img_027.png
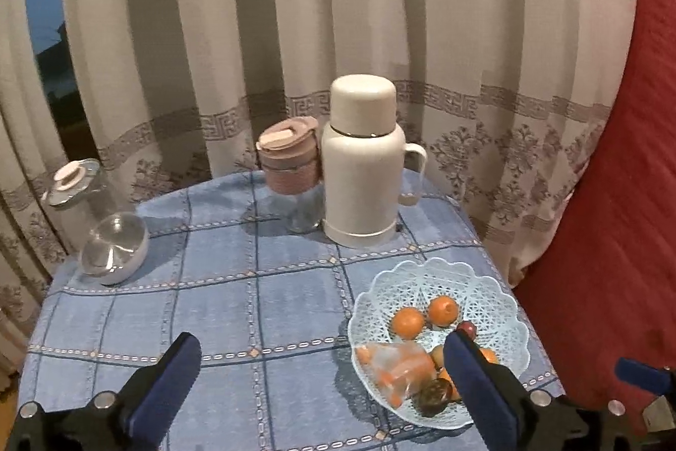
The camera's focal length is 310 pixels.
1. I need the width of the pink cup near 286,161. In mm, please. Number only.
82
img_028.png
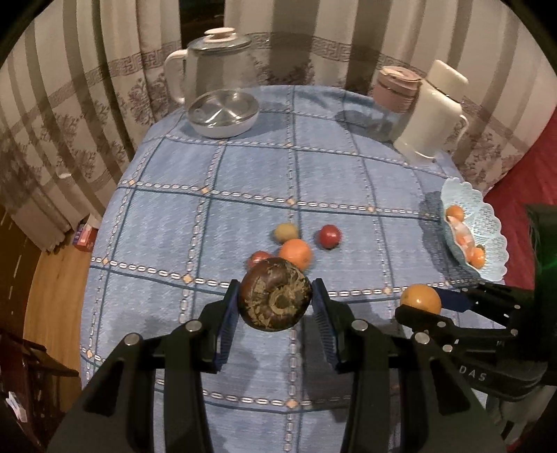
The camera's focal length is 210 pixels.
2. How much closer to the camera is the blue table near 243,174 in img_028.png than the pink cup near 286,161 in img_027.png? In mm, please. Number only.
76
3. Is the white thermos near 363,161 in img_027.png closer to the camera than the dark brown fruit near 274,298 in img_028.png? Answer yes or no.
No.
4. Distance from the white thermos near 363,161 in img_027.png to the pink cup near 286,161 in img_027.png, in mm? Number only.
100
